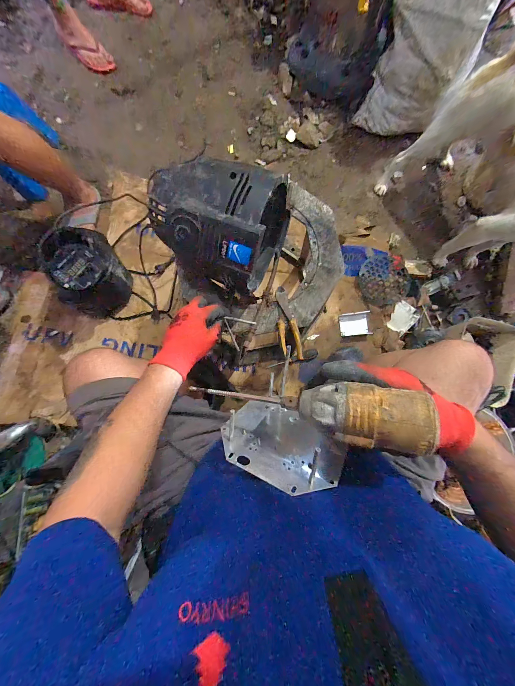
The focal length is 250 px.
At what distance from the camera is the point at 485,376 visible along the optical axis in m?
0.45

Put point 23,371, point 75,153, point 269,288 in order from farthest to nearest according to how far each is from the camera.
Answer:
point 75,153 > point 23,371 > point 269,288

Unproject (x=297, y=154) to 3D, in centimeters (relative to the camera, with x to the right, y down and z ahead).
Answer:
(17.3, -81.1, 108.6)

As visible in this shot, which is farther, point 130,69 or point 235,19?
point 235,19

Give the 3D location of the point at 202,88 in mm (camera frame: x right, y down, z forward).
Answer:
(-226, -1055, 1045)

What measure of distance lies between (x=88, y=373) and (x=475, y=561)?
0.61m

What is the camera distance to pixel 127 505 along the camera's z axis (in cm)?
31.1

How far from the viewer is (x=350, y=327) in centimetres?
94.9

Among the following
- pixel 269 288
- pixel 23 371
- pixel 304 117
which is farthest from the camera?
pixel 304 117

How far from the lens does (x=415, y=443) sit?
0.713 ft

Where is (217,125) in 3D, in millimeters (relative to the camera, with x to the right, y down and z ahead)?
(-168, -909, 1055)

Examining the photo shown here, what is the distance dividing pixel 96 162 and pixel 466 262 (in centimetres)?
150.4

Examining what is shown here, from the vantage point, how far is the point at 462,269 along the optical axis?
98.0cm

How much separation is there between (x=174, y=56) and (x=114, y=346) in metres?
1.26

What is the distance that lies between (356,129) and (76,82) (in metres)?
1.15

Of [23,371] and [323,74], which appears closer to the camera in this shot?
[23,371]

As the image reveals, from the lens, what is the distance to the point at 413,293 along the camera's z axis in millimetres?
933

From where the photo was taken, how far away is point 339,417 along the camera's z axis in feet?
0.78

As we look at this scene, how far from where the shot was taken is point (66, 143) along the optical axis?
965 millimetres

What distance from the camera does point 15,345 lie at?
842mm

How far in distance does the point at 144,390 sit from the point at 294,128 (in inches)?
49.87

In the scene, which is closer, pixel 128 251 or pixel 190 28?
pixel 128 251

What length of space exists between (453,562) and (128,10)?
6.395 ft
